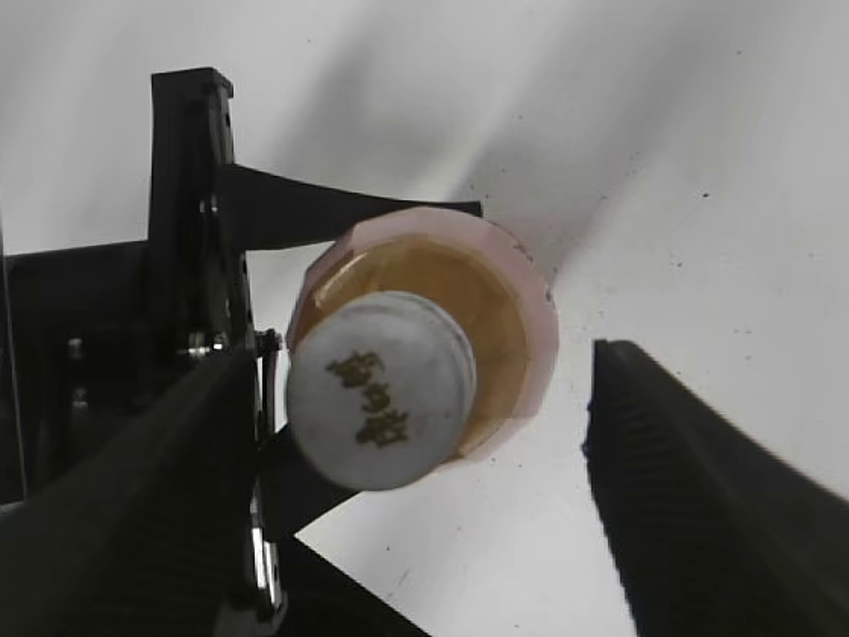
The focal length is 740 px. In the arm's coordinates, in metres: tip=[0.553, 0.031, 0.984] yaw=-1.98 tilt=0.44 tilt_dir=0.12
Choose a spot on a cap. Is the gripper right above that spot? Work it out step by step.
Cap: at (379, 411)
Spot straight below the gripper: (424, 401)
Offset right in the picture: about -0.004 m
Offset up in the picture: about 0.000 m
Picture right, in the arm's axes = (cos(yaw), sin(yaw)) = (cos(-1.98), sin(-1.98)) = (-0.398, -0.917)
Picture up, in the arm's axes = (-sin(yaw), cos(yaw)) = (0.917, -0.398)
Move = offset right * picture right + offset up * picture up = -0.004 * (-0.398, -0.917) + 0.000 * (0.917, -0.398) = (0.002, 0.004) m
Target = tip + move = (0.553, 0.031) + (0.002, 0.004) = (0.555, 0.035) m
Distance to move = sqrt(0.002^2 + 0.004^2) = 0.004 m
Lined up (within 0.02 m)? 0.004 < 0.02, so yes
